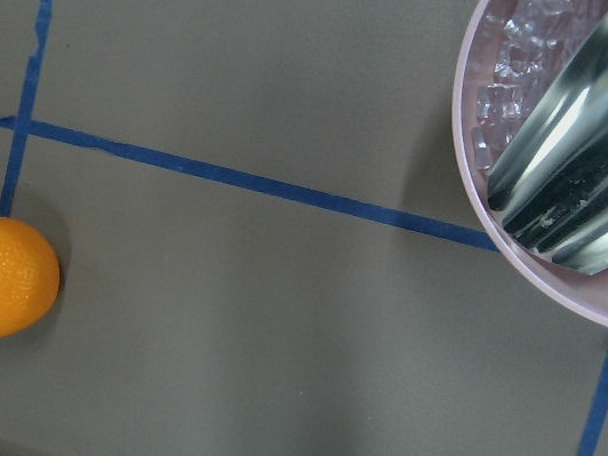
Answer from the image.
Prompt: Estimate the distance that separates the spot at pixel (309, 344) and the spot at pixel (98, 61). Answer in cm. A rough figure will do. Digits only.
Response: 23

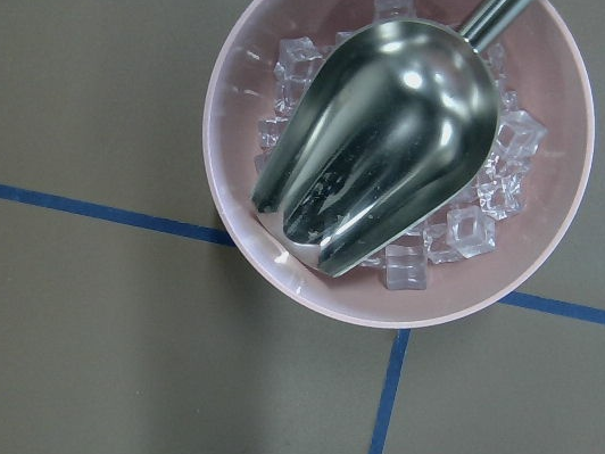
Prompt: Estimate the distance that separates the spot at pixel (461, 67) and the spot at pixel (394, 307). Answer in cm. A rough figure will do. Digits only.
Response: 13

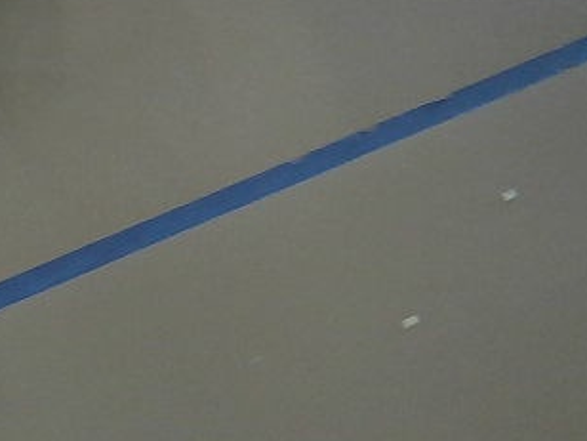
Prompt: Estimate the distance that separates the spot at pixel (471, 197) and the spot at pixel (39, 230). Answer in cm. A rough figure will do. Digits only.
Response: 17

